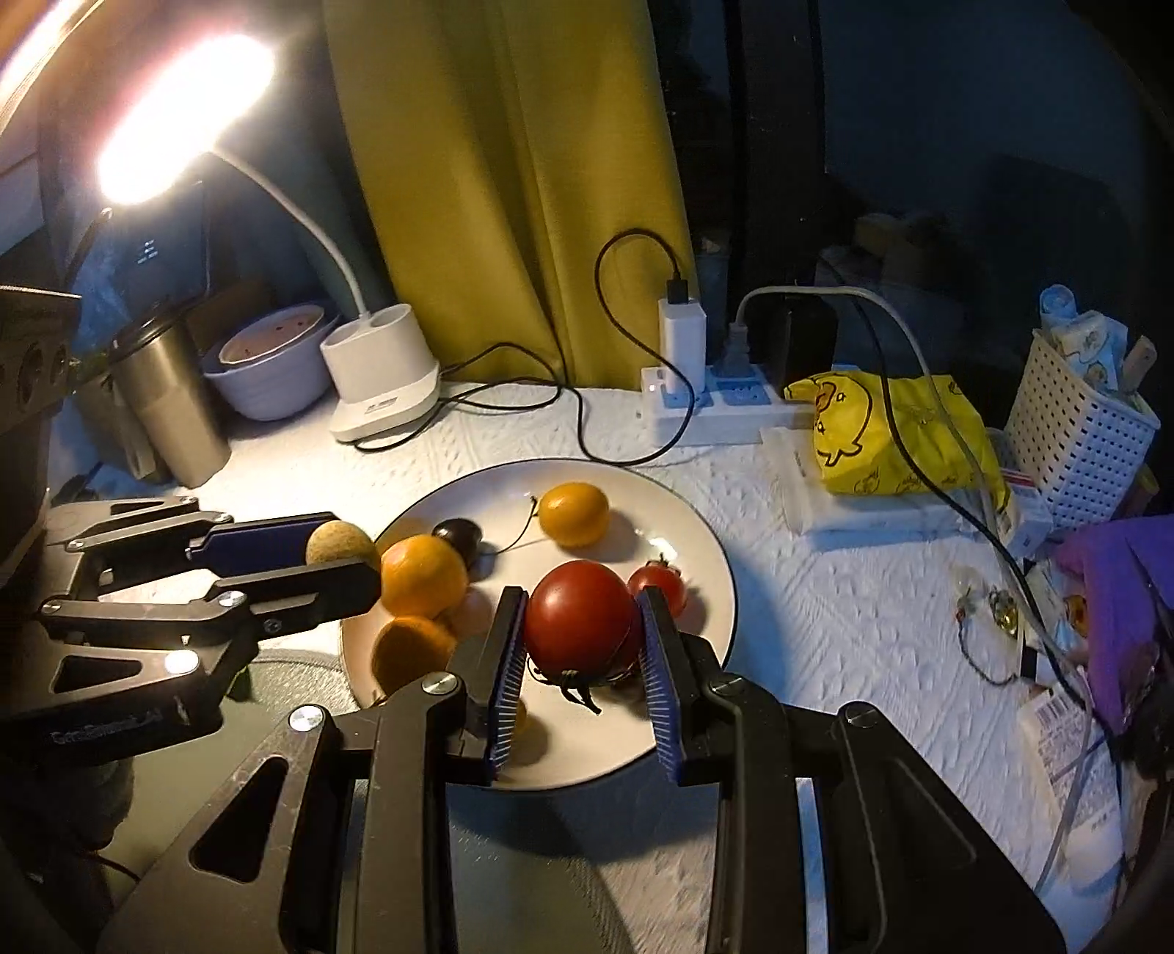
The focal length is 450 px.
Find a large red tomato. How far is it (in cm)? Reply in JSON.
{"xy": [579, 614], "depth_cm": 10.1}
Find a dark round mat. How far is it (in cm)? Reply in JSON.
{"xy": [558, 865], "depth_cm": 12.0}
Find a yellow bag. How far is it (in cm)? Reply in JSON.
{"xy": [926, 433], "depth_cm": 19.1}
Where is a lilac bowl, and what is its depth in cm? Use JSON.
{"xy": [268, 364], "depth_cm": 30.8}
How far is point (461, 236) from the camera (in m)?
0.294
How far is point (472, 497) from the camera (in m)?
0.246
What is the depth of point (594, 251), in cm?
28.8
